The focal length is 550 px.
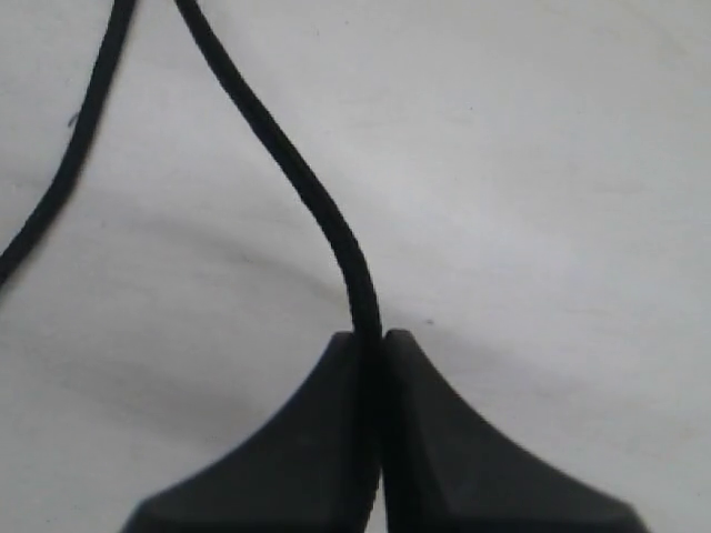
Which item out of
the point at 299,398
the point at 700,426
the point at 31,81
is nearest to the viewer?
the point at 299,398

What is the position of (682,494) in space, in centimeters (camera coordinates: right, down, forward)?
(15.0, 11.5, 25.2)

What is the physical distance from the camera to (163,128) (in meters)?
0.21

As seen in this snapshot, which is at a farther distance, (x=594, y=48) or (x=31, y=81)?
(x=594, y=48)

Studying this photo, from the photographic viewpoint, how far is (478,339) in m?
0.23

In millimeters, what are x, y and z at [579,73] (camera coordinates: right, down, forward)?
(95, -72, 233)

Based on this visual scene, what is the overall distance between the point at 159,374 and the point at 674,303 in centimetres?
22.2

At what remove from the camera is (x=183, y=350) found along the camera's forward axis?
21.5cm

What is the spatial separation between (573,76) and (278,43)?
0.405 ft

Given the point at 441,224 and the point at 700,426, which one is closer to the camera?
the point at 441,224

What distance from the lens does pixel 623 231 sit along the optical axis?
0.24m

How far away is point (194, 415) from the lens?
217mm

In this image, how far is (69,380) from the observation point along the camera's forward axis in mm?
209

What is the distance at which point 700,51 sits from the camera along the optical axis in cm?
24.0

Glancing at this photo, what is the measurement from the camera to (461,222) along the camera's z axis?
22.9 cm

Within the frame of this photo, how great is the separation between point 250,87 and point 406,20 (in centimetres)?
6.8

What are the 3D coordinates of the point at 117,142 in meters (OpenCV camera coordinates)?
(-0.089, -0.038, 0.207)

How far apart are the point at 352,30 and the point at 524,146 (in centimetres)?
8.5

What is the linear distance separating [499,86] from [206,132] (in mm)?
120

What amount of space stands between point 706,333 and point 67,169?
0.906ft

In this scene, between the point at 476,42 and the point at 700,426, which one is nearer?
the point at 476,42

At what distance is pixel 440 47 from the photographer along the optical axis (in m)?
0.22

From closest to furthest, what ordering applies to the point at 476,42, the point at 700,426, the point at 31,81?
the point at 31,81 → the point at 476,42 → the point at 700,426
